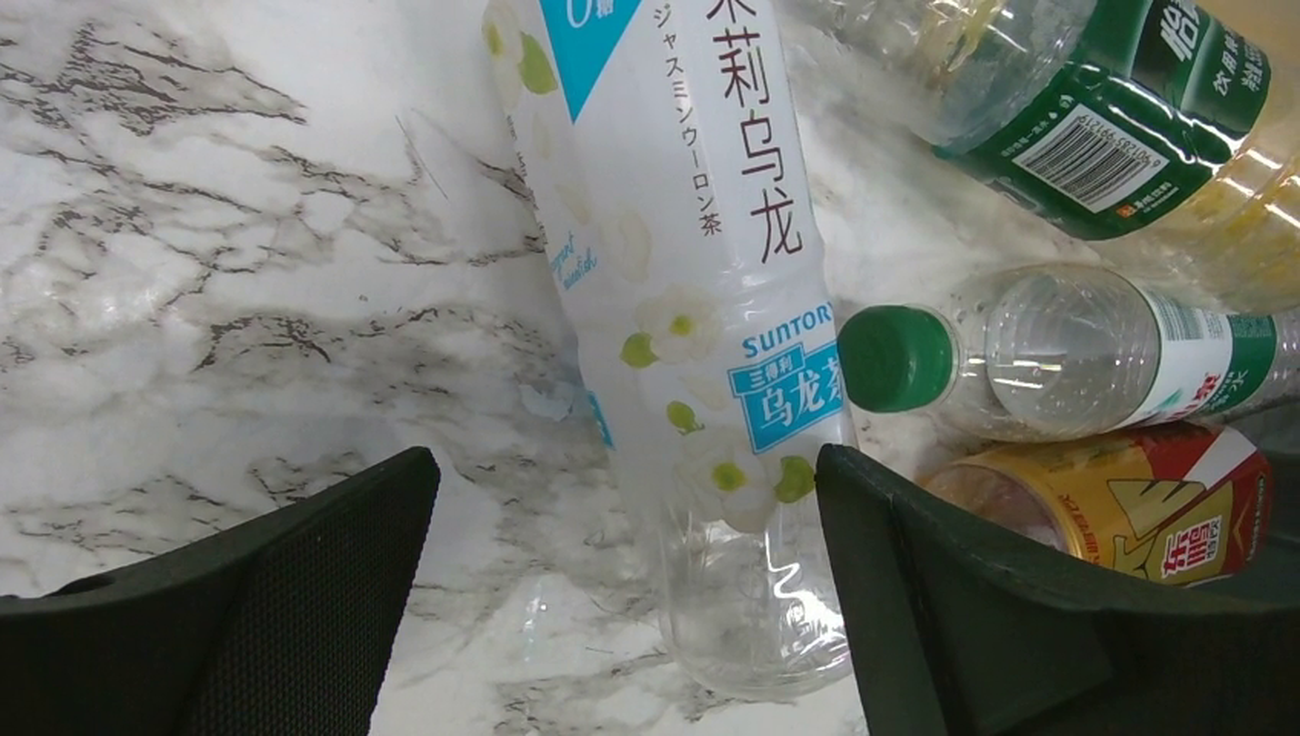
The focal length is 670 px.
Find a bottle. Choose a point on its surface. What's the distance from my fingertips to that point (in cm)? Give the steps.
Where the fingertips would meet: at (623, 459), depth ≈ 14.9 cm
Bottle: at (1058, 356), depth ≈ 22.1 cm
Forward = object depth - fingertip depth = 22.1 - 14.9 = 7.2 cm
Right of the fingertips ≈ 14.2 cm
Down from the fingertips ≈ -2.5 cm
Distance = √(forward² + right² + down²) = √(7.2² + 14.2² + (-2.5)²) = 16.1 cm
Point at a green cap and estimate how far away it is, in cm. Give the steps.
Position in the image: (896, 341)
Edge pixels: (891, 305), (904, 410)
Size in pixels = √((904 - 891)² + (410 - 305)²) = 106 px
Actual size ≈ 3.1 cm
Distance from the camera = focal length · actual size / size in pixels = 670 · 3.1 / 106 = 19.6 cm
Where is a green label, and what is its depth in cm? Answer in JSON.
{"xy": [1135, 123], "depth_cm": 17.0}
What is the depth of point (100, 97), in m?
0.130
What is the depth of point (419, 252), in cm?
16.2
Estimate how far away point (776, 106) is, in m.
0.127
